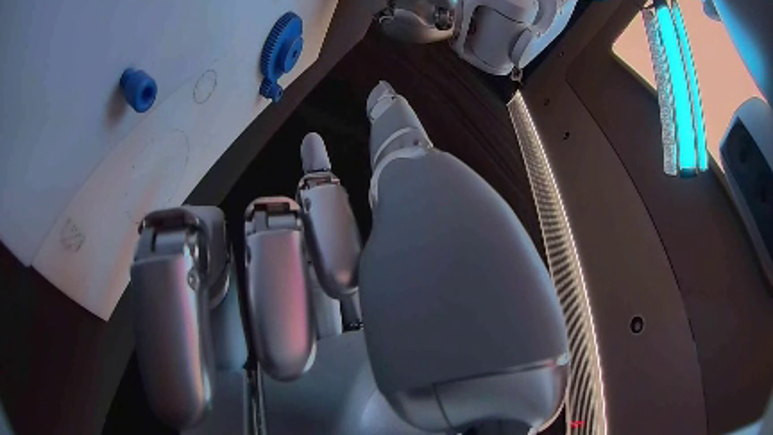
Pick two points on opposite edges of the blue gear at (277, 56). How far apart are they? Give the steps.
Real span ≈ 7.6 cm
Opposite edges: (261, 94), (297, 14)
Apparent span = √((297 − 261)² + (94 − 14)²) = 88 px
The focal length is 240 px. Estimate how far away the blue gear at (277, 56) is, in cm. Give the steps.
Distance from the camera = focal length × real span / apparent span = 240 × 7.6 / 88 = 20.7 cm
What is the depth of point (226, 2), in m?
0.12
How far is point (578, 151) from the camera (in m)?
1.56
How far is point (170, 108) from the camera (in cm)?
11.5
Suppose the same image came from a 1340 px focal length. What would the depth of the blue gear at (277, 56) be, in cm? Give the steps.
Distance from the camera = focal length × real span / apparent span = 1340 × 7.6 / 88 = 115.7 cm
